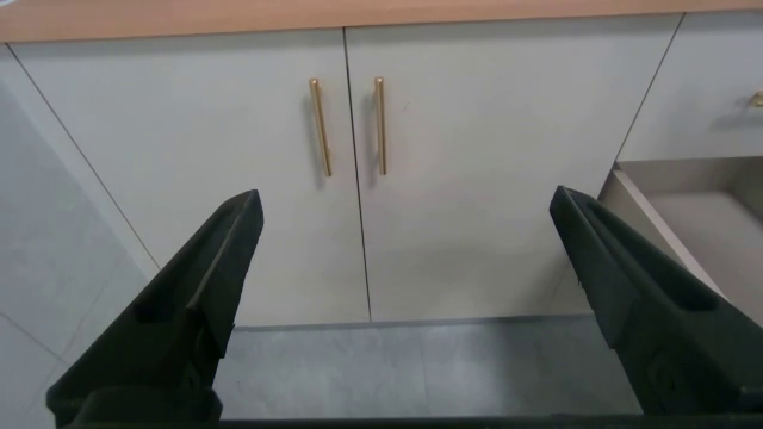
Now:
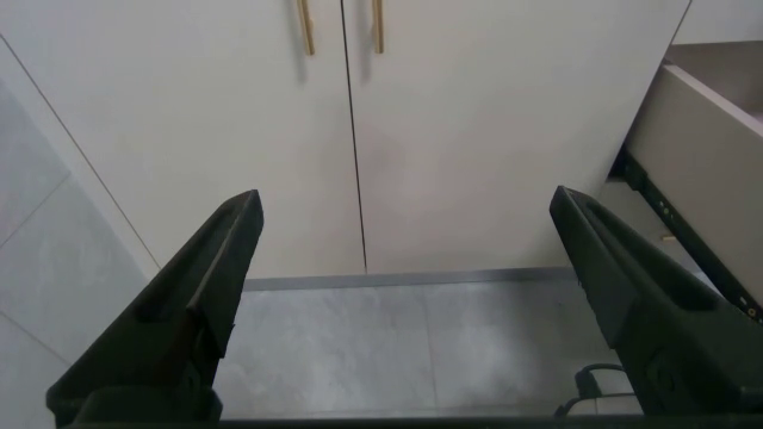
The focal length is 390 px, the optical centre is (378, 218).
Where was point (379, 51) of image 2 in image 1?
[383, 173]
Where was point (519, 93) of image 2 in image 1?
[497, 191]
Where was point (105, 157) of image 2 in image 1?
[154, 241]
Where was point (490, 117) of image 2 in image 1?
[474, 208]
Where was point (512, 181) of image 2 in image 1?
[494, 252]
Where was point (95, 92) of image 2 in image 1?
[152, 197]
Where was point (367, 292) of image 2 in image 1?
[371, 332]
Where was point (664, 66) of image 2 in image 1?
[614, 170]
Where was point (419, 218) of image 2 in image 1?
[416, 280]
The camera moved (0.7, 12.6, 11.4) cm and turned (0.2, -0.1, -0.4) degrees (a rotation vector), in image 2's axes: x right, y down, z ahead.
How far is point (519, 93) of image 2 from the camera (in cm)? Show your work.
Match in image 1: (497, 191)
Lens distortion: small
Corrected for the turn = (497, 191) rotated by (-0.2, 0.1, 0.4) degrees = (498, 193)
Disparity in y = 193 - 93 = 100 px
Pixels from centre = 193 - 218 = -25 px
Depth = (focal length · move down - pixels from centre · move ahead) / disparity = (390 · 12.6 - (-25) · 11.4) / 100 = (4914 - (-285)) / 100 = 5199 / 100 = 52.0 cm
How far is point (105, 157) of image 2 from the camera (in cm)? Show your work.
Match in image 1: (154, 241)
Lens distortion: small
Corrected for the turn = (154, 241) rotated by (-0.2, 0.1, 0.4) degrees = (155, 241)
Disparity in y = 241 - 157 = 84 px
Pixels from centre = 241 - 218 = 23 px
Depth = (focal length · move down - pixels from centre · move ahead) / disparity = (390 · 12.6 - 23 · 11.4) / 84 = (4914 - 262.2) / 84 = 4651.8 / 84 = 55.4 cm
